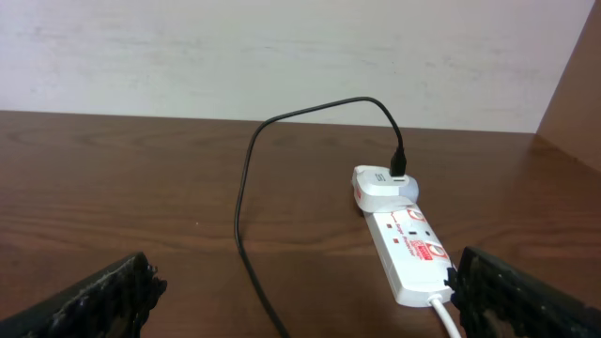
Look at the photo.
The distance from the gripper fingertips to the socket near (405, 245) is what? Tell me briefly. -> Roughly 23.5 centimetres.
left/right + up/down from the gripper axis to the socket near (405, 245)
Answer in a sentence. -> The gripper should go 10.5 centimetres to the right and 12.3 centimetres down.
